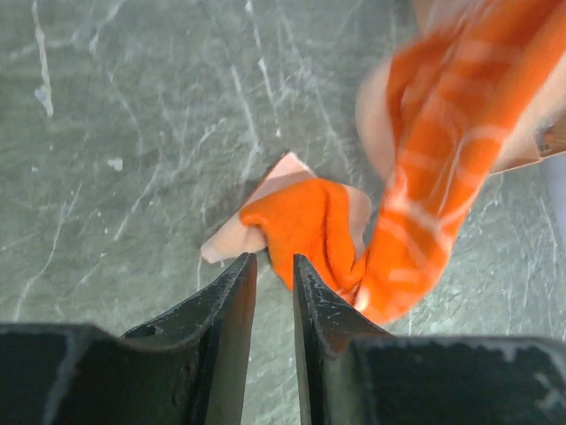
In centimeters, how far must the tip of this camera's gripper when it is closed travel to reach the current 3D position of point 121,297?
23.2

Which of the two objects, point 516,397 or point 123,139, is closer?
point 516,397

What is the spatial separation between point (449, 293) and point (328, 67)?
35.6 centimetres

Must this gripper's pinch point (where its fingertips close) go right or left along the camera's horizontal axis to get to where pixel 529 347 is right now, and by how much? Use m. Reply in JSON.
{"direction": "right", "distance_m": 0.025}

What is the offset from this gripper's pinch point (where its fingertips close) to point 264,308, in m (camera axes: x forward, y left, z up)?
(0.245, 0.015, -0.081)

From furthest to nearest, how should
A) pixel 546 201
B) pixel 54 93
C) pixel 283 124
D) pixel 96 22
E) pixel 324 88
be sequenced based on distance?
pixel 546 201 > pixel 324 88 > pixel 283 124 > pixel 96 22 > pixel 54 93

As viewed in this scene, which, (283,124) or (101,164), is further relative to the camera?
(283,124)

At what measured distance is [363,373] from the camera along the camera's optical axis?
0.03m

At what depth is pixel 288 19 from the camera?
18.94 inches

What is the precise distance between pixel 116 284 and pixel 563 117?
850 mm

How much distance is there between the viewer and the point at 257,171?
42.0 centimetres

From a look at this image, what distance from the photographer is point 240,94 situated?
1.399ft

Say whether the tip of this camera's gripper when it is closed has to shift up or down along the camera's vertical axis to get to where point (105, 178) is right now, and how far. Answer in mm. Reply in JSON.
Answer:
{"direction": "up", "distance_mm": 49}

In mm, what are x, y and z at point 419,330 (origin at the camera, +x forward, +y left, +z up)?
(497, -180, -155)

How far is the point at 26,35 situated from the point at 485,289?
650 millimetres

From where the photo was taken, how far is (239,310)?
0.308 feet

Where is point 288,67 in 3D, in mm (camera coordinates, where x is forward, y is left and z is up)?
(467, -7, 177)

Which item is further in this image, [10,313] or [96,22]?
[96,22]

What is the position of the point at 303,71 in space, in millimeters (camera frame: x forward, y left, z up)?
(478, -26, 176)

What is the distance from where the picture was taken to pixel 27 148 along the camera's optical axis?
1.034 ft

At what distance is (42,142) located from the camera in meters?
0.32

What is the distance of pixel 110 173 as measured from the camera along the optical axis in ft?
1.13

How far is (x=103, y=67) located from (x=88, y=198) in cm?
12.6

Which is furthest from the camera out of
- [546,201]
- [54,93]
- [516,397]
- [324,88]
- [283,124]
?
[546,201]

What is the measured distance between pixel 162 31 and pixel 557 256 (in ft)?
2.53

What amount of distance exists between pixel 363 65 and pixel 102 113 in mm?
353

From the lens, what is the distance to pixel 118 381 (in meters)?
0.04
